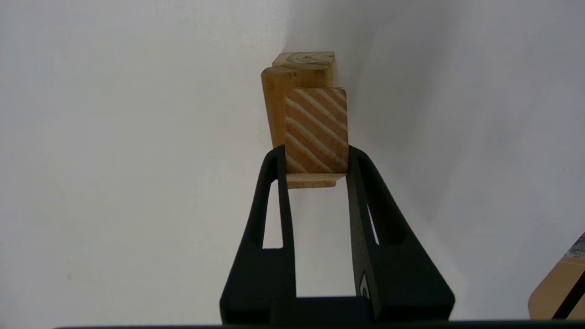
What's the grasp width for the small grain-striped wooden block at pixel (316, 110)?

Close to 2.4 centimeters.

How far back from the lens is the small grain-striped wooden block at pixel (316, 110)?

Looks like 11.0 centimeters.

